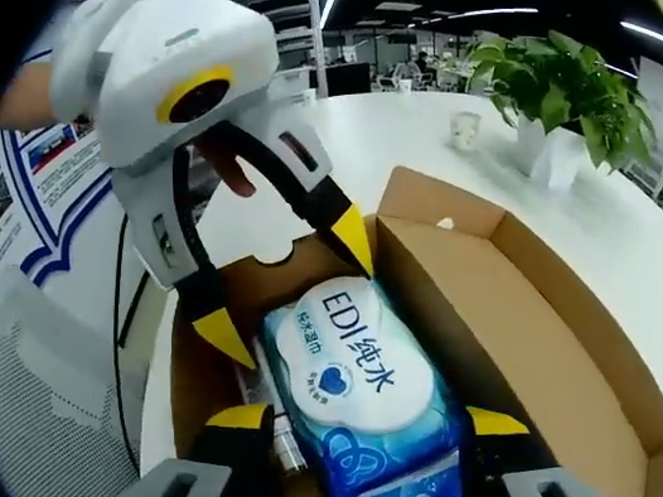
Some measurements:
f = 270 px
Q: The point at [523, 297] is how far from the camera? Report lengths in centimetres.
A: Estimated at 16.6 cm.
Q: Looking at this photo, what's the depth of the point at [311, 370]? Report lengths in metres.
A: Its depth is about 0.133 m.
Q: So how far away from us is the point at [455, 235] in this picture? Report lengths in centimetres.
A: The point at [455, 235] sits about 21.5 cm away.
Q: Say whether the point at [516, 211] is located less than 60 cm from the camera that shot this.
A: yep
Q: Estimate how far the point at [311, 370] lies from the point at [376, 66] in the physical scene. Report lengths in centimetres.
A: About 611.4 cm, straight-line.
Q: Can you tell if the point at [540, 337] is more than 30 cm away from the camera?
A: nope
